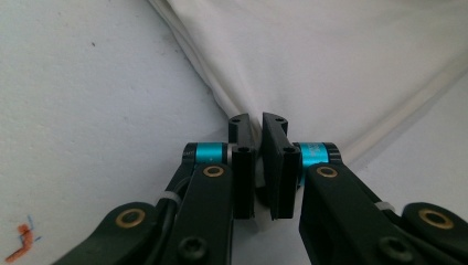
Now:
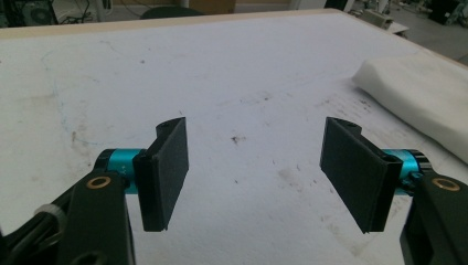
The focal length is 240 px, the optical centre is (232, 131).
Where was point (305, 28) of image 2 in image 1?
out of view
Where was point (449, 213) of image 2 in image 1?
on the gripper
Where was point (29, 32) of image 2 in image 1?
out of view
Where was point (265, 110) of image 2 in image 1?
out of view
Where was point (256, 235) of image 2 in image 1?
[104, 109]
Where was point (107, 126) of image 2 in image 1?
out of view
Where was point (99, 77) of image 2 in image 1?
out of view
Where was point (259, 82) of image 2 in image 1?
out of view
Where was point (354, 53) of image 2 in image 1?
out of view
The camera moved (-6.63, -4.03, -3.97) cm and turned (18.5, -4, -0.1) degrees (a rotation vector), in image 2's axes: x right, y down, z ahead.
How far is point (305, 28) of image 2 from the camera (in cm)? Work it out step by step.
Same point in image 1: out of view, so can't triangulate
Estimated depth ≈ 48.1 cm
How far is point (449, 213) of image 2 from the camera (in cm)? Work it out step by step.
Same point in image 1: it moves with the camera, so can't triangulate
Estimated depth ≈ 5.6 cm
